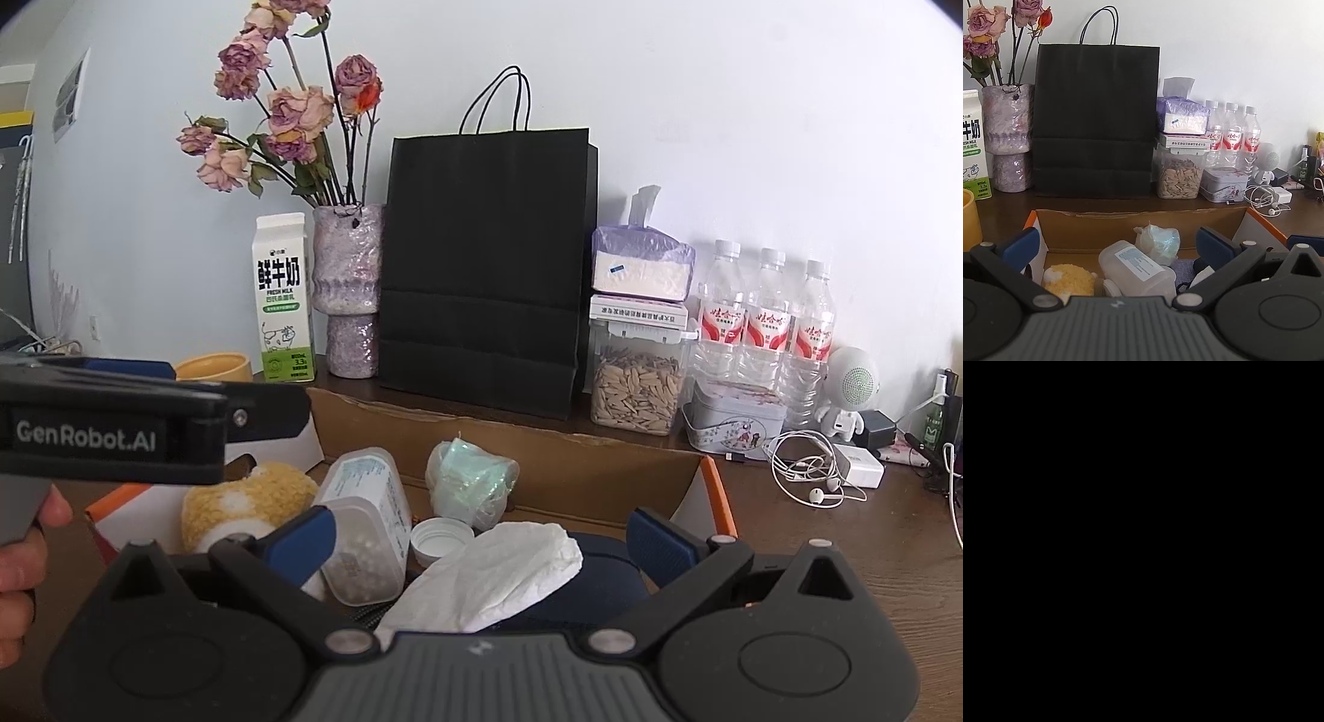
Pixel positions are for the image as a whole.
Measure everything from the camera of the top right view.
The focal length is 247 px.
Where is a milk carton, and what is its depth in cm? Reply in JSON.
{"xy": [969, 146], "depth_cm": 43.4}
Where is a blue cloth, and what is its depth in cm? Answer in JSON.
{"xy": [1182, 266], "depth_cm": 31.3}
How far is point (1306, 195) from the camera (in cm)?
57.6
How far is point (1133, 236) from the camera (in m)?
0.342
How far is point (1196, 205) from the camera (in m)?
0.521
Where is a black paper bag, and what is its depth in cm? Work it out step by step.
Position in the image: (1095, 120)
Edge pixels: (1034, 98), (1155, 105)
Span in pixels = sqrt((1155 - 1034)^2 + (105 - 98)^2) = 121 px
True span ≈ 24.8 cm
Depth = focal length * true span / span in pixels = 247 * 24.8 / 121 = 50.6 cm
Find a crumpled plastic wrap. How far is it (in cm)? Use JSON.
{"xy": [1157, 240], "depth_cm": 29.2}
